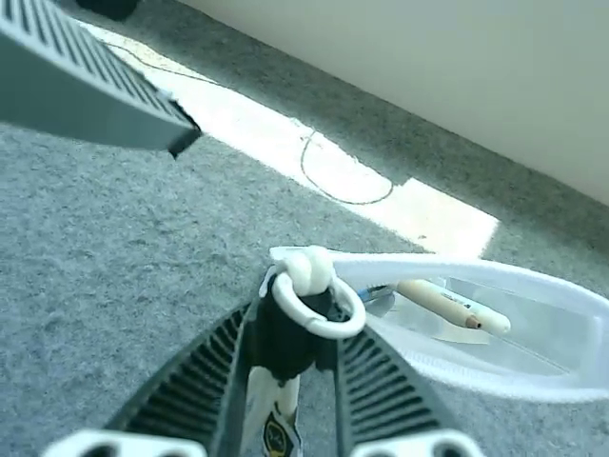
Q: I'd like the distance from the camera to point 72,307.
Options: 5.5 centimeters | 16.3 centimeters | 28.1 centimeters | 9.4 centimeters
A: 28.1 centimeters
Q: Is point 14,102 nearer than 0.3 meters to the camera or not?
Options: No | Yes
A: Yes
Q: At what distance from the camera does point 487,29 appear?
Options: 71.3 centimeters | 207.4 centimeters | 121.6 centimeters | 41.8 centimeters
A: 41.8 centimeters
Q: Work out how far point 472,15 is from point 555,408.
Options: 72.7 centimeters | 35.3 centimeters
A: 35.3 centimeters
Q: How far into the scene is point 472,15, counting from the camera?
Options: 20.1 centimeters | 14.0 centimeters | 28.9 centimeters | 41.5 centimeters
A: 41.5 centimeters
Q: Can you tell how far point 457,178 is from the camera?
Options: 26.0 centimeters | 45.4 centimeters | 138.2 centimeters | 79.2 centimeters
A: 45.4 centimeters
